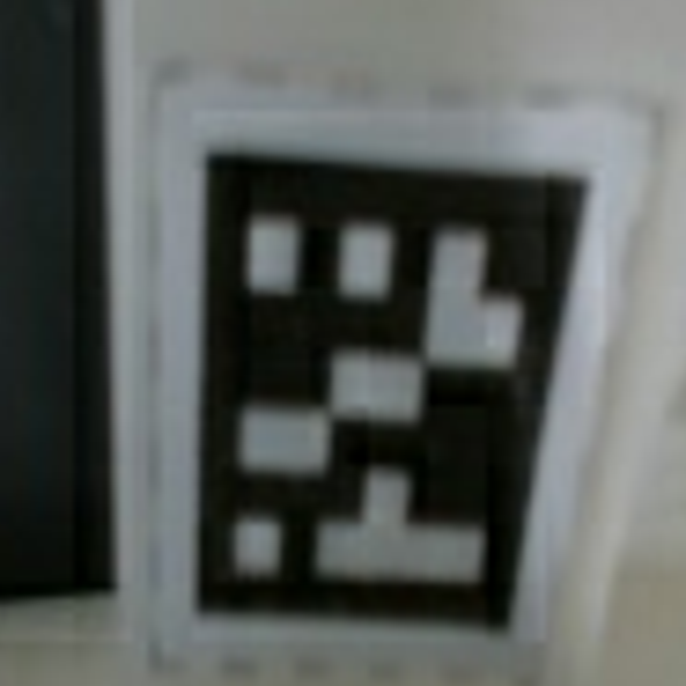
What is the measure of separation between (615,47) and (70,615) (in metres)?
0.171

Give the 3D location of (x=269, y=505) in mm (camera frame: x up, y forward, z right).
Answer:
(-5, 68, -4)

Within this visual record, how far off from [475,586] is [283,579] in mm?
12

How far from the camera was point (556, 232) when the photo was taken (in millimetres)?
62

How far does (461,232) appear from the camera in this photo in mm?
61

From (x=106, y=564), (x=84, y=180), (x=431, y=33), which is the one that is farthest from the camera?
(x=106, y=564)

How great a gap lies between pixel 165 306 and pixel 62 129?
0.402 ft

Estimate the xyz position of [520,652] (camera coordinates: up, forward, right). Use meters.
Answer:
(-0.011, 0.075, 0.011)

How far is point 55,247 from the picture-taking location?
18.6 cm

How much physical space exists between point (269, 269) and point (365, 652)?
1.9cm

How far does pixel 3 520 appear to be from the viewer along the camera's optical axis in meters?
0.208

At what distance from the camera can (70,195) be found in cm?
18.3

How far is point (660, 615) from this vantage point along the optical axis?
86 millimetres

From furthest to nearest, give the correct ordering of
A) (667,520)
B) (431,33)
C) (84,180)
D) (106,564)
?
(106,564) → (84,180) → (667,520) → (431,33)

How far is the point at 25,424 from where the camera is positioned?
0.656 feet

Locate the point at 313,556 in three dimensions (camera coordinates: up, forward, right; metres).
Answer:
(-0.007, 0.070, -0.002)

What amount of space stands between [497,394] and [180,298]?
0.059 ft

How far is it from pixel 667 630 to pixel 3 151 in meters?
0.124

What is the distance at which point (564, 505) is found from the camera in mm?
70

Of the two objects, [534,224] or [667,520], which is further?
[667,520]

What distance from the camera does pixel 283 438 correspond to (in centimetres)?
6.6

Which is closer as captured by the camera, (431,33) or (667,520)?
(431,33)
